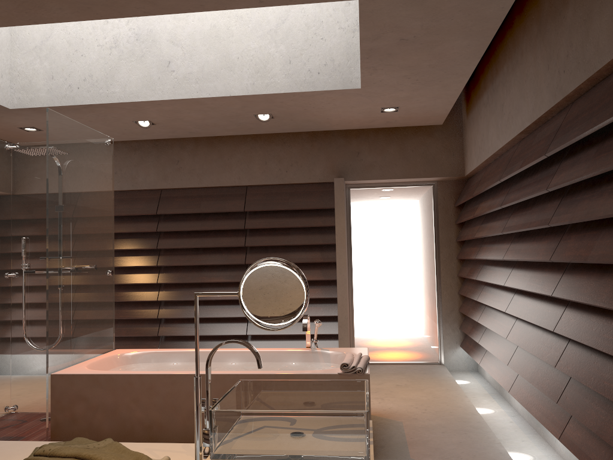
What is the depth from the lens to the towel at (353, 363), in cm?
331.0
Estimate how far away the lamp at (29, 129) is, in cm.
514.3
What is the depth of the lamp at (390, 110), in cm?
477.0
